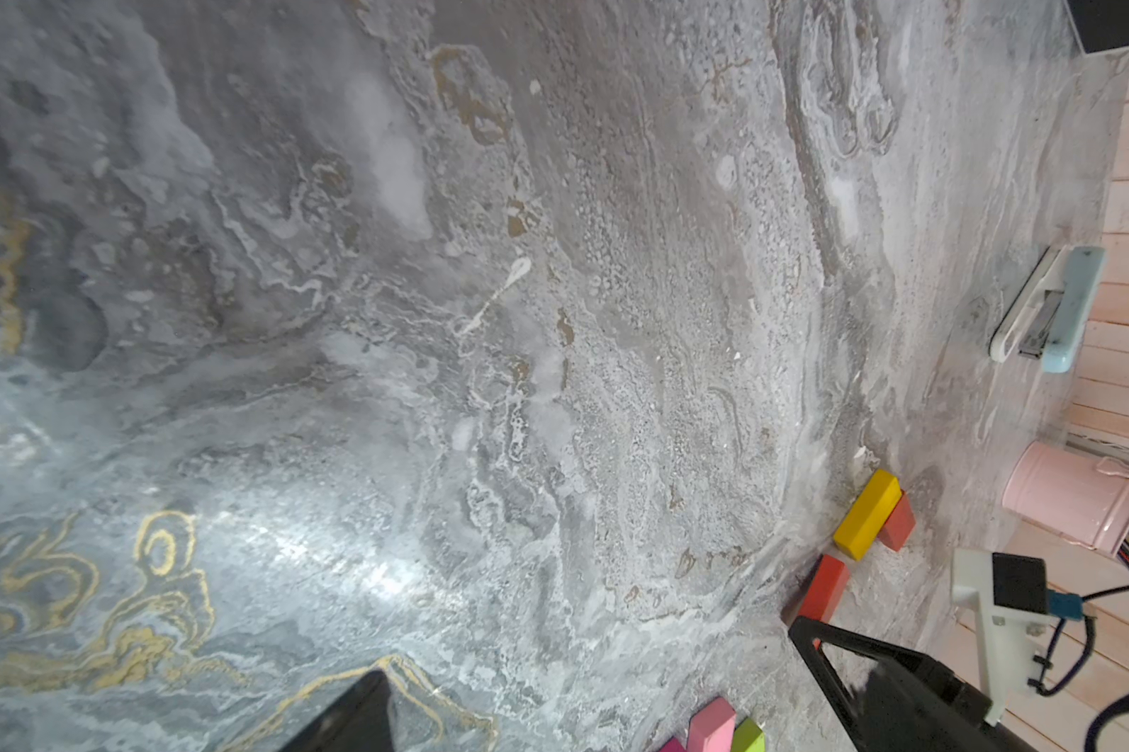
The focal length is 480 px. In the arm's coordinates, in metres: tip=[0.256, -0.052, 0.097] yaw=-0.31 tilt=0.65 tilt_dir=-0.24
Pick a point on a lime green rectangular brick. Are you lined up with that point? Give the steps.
Lime green rectangular brick: at (748, 739)
Spot straight below the gripper: (475, 490)
Offset right in the image ≈ 0.162 m
Offset up in the image ≈ -0.256 m
Image right, in the arm's axes = (cos(yaw), sin(yaw)) = (cos(-0.31), sin(-0.31)) = (0.952, -0.305)
Image up, in the arm's axes = (-sin(yaw), cos(yaw)) = (0.305, 0.952)
Move = offset right · image right + offset up · image up = 0.162 · (0.952, -0.305) + (-0.256) · (0.305, 0.952) = (0.076, -0.293) m
New position = tip + move = (0.256, -0.052) + (0.076, -0.293) = (0.332, -0.345) m
Distance to move = √(0.076² + (-0.293)²) = 0.303 m
Lined up (within 0.02 m)? 0.303 ≥ 0.02, so no
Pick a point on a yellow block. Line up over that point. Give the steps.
Yellow block: at (876, 503)
Spot straight below the gripper: (475, 490)
Offset right in the image ≈ 0.262 m
Offset up in the image ≈ -0.104 m
Image right, in the arm's axes = (cos(yaw), sin(yaw)) = (cos(-0.31), sin(-0.31)) = (0.952, -0.305)
Image up, in the arm's axes = (-sin(yaw), cos(yaw)) = (0.305, 0.952)
Move = offset right · image right + offset up · image up = 0.262 · (0.952, -0.305) + (-0.104) · (0.305, 0.952) = (0.218, -0.179) m
New position = tip + move = (0.256, -0.052) + (0.218, -0.179) = (0.474, -0.231) m
Distance to move = √(0.218² + (-0.179)²) = 0.282 m
Lined up before moving (within 0.02 m)? 0.282 ≥ 0.02, so no
